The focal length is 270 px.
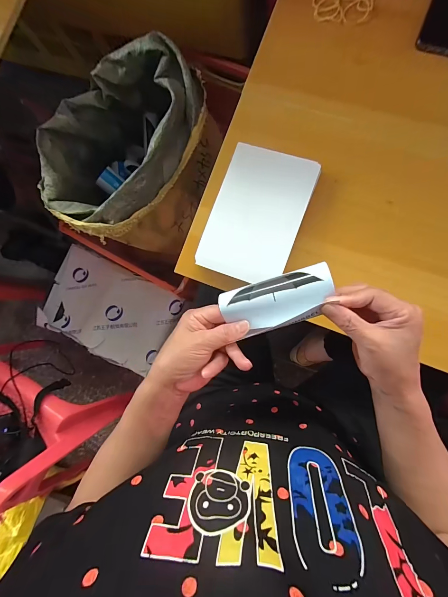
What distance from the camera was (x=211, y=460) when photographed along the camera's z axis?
0.252m

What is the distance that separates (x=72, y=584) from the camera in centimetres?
16.8

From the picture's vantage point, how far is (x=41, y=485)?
0.749 meters

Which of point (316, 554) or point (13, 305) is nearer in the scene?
point (316, 554)

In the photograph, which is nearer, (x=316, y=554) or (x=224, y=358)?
(x=316, y=554)

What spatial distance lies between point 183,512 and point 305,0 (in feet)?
2.206

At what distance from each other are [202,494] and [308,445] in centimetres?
11.7

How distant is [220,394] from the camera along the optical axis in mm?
453

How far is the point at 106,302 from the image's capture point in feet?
2.578

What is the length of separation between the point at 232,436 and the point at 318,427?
0.114 m

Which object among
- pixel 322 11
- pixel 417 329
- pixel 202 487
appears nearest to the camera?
pixel 202 487

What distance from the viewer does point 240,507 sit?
210mm

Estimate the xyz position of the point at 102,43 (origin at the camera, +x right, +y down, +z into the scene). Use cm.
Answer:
(-40.0, -83.7, 89.0)

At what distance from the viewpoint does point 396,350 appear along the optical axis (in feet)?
0.826

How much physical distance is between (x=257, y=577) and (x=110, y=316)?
2.341 feet

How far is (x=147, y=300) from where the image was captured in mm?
789

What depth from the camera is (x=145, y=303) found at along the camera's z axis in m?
0.790

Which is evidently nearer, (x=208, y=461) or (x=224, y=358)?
(x=208, y=461)

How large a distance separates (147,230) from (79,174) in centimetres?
20.0

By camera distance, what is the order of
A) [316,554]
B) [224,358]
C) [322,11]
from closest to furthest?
[316,554], [224,358], [322,11]

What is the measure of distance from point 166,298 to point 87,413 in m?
0.362

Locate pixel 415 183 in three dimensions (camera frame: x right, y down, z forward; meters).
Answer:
(0.287, -0.172, 0.406)

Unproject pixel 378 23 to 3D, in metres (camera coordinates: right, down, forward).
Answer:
(0.229, -0.407, 0.400)
